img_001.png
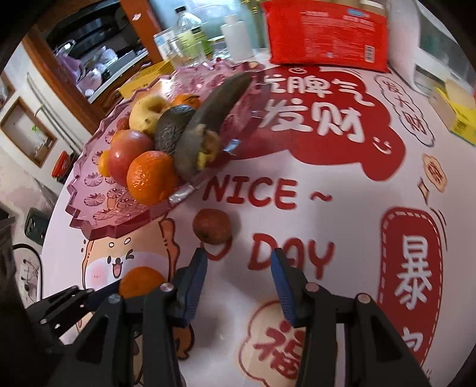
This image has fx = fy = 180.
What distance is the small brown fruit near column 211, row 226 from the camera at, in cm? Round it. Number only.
14
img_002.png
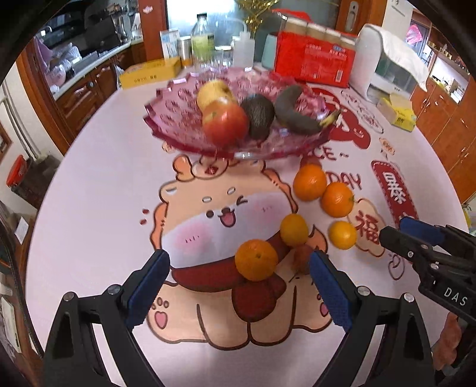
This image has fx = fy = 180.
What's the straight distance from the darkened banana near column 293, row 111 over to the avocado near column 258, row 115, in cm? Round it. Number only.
5
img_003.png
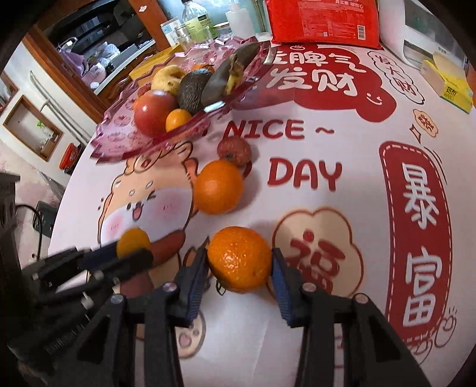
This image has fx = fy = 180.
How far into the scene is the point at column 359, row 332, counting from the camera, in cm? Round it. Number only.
5
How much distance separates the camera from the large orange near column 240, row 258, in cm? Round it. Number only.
10
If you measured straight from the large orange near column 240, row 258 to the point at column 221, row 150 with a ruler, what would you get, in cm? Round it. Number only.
10
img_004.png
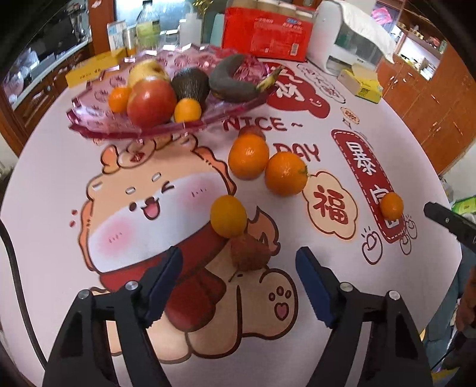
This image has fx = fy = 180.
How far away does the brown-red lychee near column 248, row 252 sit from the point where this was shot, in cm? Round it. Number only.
13
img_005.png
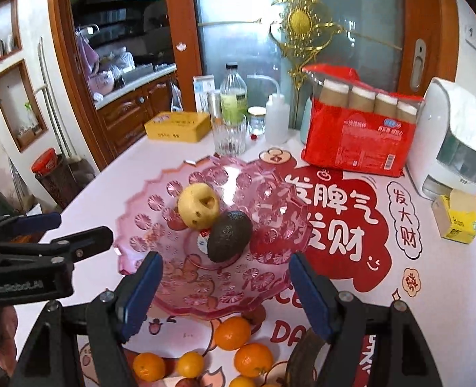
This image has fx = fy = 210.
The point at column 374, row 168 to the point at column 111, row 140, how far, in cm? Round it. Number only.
144
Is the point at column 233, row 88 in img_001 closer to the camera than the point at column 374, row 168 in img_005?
yes
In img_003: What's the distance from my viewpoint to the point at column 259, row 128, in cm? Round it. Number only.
19
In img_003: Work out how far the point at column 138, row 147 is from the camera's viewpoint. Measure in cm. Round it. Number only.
13
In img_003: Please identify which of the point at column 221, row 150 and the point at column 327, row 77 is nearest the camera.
point at column 221, row 150
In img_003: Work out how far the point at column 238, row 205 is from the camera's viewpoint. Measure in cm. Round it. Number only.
16
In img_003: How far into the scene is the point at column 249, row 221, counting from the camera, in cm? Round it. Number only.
15
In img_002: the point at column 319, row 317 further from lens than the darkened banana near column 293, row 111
no
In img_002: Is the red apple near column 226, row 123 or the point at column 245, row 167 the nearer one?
red apple near column 226, row 123
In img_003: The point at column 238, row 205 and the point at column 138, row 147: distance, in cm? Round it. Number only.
10
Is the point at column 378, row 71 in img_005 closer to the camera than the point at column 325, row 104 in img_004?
no
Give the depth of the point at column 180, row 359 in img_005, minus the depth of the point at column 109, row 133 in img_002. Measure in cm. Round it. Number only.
-11
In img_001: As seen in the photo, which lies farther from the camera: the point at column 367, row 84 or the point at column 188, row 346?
point at column 367, row 84
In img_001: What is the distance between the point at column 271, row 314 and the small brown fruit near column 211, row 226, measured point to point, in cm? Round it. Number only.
8
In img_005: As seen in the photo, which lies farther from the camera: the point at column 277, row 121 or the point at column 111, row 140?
point at column 111, row 140
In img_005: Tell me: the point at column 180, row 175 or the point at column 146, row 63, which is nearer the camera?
point at column 180, row 175
